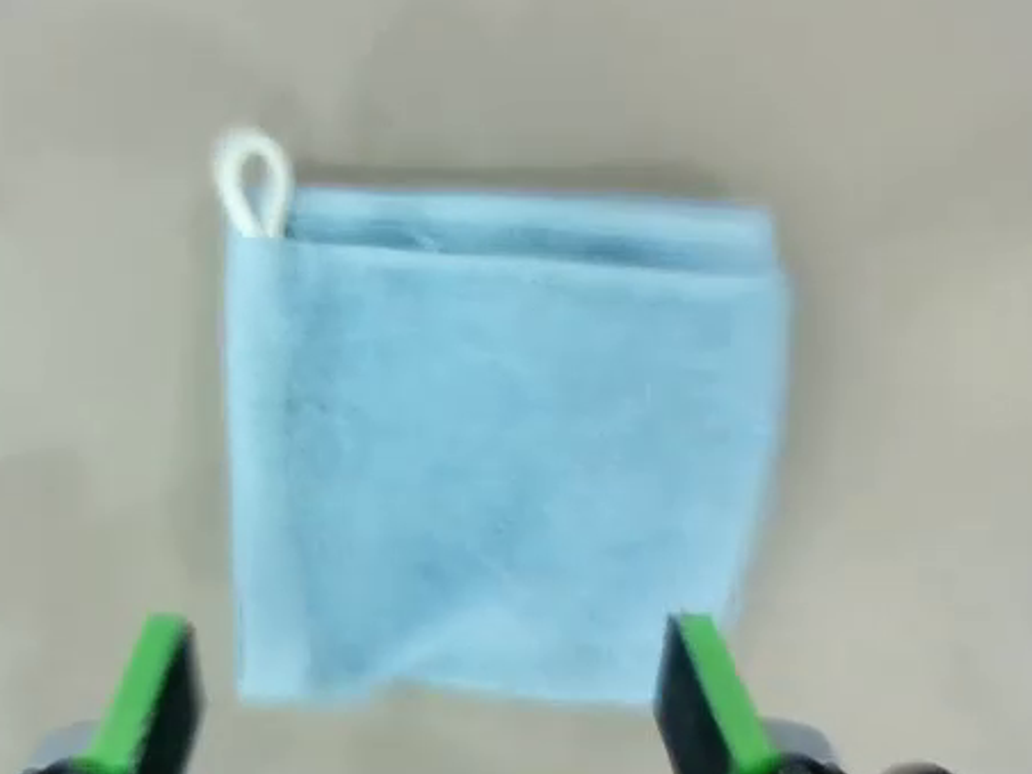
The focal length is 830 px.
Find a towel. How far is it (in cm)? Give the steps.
Pixel: (505, 400)
Edges: (230, 424), (778, 427)
Size in the image = √((778 - 230)² + (427 - 424)²) = 548 px
Real size ≈ 19.1 cm
Distance from the camera = focal length · real size / size in the image = 830 · 19.1 / 548 = 28.9 cm
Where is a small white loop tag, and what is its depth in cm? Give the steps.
Pixel: (240, 144)
Edges: (253, 129), (253, 236)
Size in the image = 236 - 129 = 107 px
Real size ≈ 3.5 cm
Distance from the camera = focal length · real size / size in the image = 830 · 3.5 / 107 = 27.1 cm
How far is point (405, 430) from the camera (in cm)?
28.1
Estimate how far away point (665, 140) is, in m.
0.239
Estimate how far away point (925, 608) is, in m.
0.286
